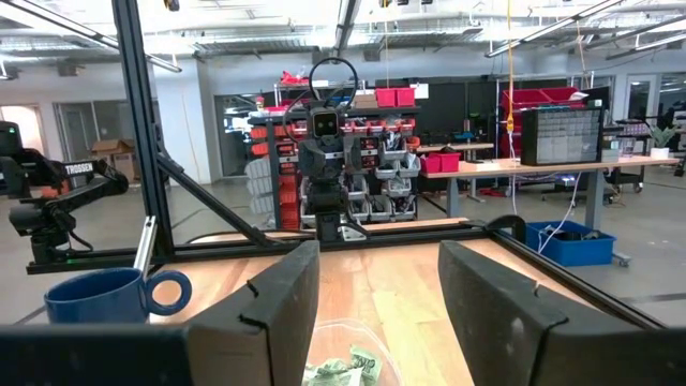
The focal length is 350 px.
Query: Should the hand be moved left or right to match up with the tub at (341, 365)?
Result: Looks like left.
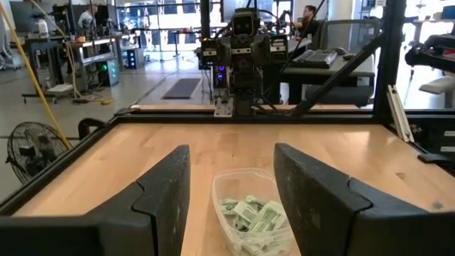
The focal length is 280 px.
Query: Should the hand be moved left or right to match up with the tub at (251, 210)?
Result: Looks like right.
